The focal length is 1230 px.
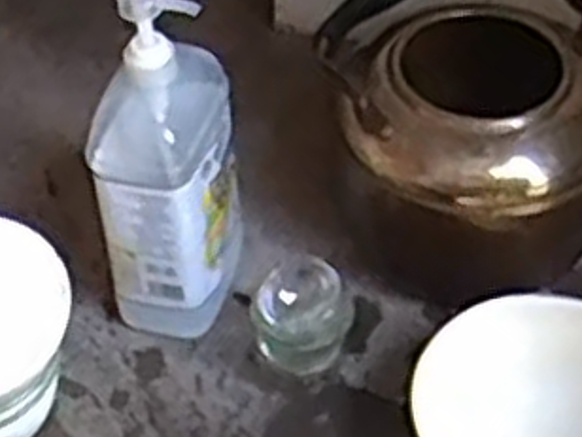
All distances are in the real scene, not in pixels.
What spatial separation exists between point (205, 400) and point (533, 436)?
0.759 ft

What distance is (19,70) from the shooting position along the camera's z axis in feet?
3.827

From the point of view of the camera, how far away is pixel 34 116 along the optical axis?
1118 millimetres

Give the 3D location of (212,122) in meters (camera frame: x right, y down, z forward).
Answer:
(-0.055, -0.068, 0.861)

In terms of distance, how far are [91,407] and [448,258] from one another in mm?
293

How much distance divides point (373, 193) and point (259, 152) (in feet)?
0.647

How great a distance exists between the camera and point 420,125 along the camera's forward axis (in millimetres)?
863

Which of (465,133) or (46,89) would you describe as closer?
(465,133)

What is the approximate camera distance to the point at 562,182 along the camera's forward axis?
877 millimetres

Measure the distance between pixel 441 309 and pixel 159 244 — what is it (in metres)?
0.232

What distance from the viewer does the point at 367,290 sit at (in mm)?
972

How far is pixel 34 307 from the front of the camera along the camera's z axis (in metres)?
0.827

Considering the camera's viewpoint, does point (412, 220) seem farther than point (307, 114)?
No

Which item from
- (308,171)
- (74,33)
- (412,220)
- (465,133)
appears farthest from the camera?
(74,33)

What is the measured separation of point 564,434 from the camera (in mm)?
864

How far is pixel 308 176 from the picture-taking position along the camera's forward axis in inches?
42.31

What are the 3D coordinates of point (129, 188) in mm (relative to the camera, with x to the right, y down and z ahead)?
(-111, -21, 842)

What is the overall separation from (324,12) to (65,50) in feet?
0.835

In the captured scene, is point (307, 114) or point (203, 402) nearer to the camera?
point (203, 402)

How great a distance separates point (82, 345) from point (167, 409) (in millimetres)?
90

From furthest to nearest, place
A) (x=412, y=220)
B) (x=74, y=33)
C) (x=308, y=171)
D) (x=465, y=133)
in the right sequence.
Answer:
(x=74, y=33) > (x=308, y=171) > (x=412, y=220) > (x=465, y=133)

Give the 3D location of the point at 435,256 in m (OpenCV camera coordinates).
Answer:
(0.110, 0.028, 0.961)

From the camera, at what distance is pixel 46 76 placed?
45.44 inches
